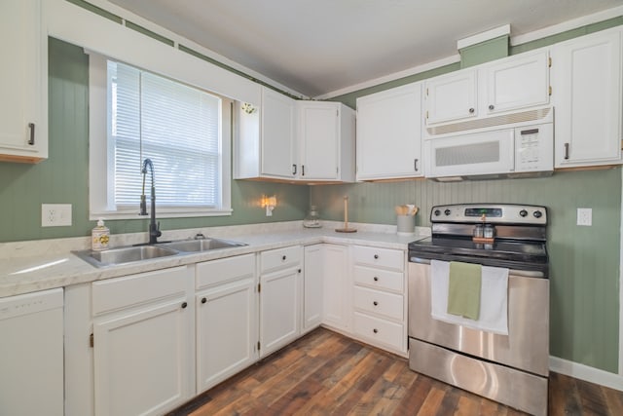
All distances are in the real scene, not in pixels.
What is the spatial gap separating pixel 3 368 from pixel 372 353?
7.24ft

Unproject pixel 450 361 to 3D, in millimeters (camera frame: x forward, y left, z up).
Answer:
(1928, -961, -1065)

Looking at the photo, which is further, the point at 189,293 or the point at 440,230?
the point at 440,230

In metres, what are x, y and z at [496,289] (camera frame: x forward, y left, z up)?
(1.74, -1.16, -0.51)

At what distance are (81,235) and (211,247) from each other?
0.85 m

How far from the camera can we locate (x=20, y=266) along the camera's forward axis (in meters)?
1.33

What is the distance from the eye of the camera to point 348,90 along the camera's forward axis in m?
3.25

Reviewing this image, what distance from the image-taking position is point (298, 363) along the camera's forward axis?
216cm

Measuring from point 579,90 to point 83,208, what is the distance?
129 inches

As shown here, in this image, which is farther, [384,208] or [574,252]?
[384,208]

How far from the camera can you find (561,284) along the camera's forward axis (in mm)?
2100

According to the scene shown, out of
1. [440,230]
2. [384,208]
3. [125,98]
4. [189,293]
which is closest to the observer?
[189,293]

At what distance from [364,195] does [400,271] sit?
1.14 m

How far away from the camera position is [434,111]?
2.32 meters

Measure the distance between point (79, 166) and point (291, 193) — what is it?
1.99m

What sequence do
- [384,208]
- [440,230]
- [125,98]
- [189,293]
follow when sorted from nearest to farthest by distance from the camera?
[189,293]
[125,98]
[440,230]
[384,208]

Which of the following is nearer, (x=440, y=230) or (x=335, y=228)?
(x=440, y=230)

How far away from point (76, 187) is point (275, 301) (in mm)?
1559

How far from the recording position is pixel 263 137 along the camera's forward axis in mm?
2521

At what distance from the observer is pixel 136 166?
207 cm

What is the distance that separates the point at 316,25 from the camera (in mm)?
2104

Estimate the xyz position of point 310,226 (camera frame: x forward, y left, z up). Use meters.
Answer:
(3.36, 0.02, -0.22)

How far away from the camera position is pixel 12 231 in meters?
1.54
